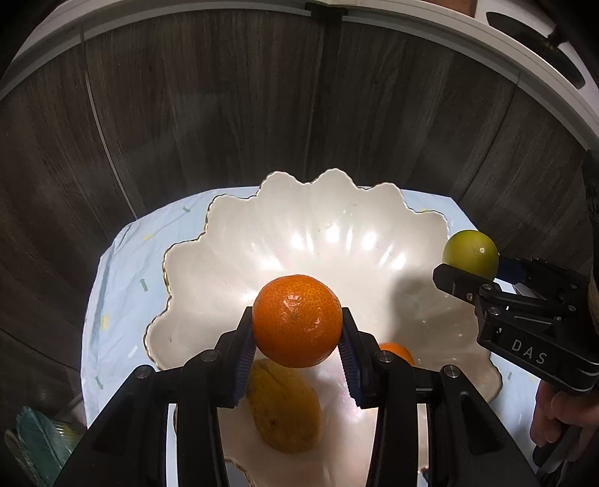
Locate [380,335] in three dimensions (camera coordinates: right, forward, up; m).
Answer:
(0.077, 0.194, -0.076)

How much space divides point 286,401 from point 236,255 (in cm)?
12.6

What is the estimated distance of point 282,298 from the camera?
0.094 meters

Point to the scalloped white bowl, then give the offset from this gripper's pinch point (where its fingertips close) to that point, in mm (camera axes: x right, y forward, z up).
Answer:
[232, 239], offset (-55, 62, 47)

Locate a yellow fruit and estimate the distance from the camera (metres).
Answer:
(284, 408), 0.119 metres

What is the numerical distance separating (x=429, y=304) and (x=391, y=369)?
0.572 feet

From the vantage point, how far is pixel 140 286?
0.649 feet

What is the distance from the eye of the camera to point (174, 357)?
122 millimetres

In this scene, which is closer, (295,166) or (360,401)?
(360,401)

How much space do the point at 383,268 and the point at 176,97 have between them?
0.359m

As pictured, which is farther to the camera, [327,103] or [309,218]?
[327,103]

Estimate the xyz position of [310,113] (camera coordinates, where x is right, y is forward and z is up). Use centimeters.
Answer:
(3.3, 47.6, 33.6)

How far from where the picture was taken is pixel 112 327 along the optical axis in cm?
16.5

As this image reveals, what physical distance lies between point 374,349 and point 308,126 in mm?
552

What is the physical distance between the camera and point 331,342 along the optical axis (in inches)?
3.60

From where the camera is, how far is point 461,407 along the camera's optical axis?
0.046 m

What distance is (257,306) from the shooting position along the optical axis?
0.320 ft

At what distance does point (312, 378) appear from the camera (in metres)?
0.166

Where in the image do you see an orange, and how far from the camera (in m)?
(297, 320), 0.089 m

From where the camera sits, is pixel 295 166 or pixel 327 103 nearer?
pixel 327 103
